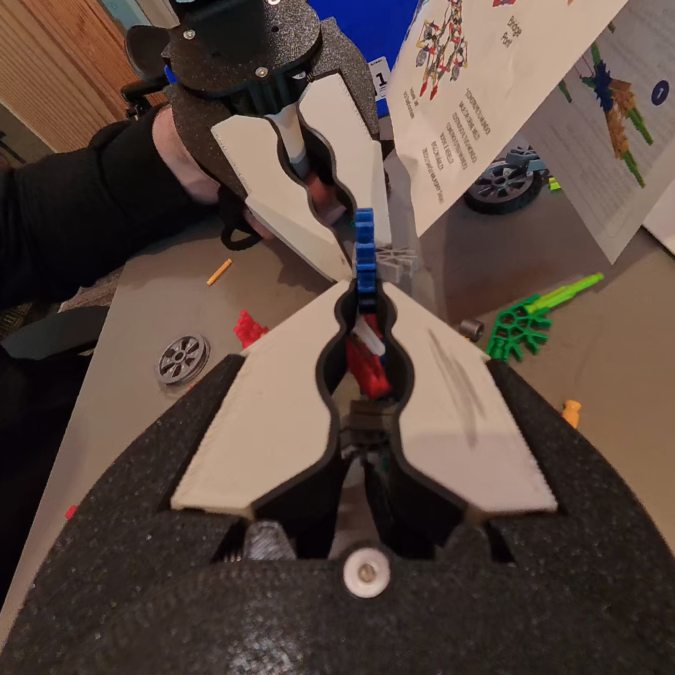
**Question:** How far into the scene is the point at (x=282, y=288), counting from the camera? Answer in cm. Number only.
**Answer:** 27.0

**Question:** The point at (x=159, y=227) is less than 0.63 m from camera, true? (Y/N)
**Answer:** Y

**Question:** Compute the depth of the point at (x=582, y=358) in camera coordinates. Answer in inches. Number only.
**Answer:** 6.3

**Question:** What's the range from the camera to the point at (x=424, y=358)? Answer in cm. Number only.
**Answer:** 9.4

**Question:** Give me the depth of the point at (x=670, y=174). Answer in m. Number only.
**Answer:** 0.115

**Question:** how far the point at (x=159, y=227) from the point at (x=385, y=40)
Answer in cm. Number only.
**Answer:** 24.0

